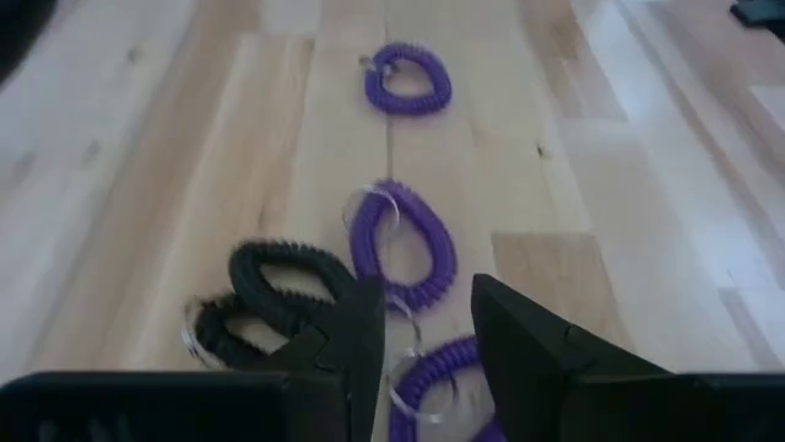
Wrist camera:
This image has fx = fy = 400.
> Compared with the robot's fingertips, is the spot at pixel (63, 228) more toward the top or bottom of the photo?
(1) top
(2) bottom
1
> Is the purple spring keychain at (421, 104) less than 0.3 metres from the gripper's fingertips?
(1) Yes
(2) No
1
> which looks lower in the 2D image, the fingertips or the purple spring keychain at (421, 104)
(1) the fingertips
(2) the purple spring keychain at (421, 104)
1
